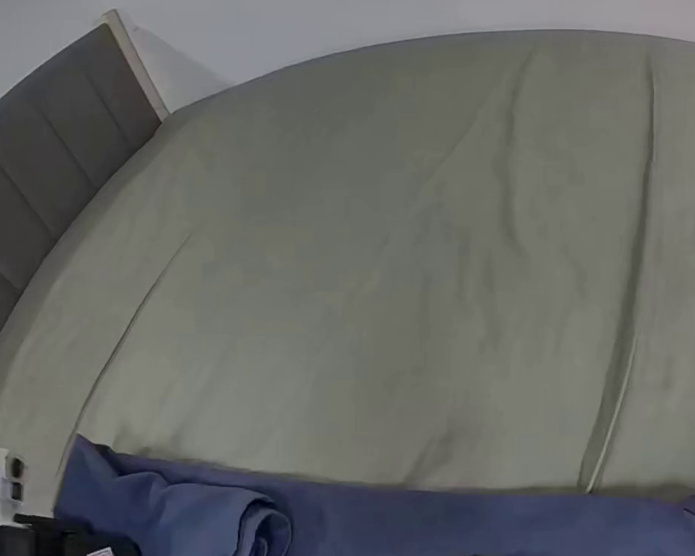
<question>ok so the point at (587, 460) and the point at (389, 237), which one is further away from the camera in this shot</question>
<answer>The point at (389, 237)</answer>
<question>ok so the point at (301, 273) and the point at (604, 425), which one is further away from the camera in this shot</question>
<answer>The point at (301, 273)</answer>
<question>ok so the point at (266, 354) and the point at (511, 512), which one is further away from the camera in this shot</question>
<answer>The point at (266, 354)</answer>
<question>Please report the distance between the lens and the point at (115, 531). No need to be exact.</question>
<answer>262 mm</answer>
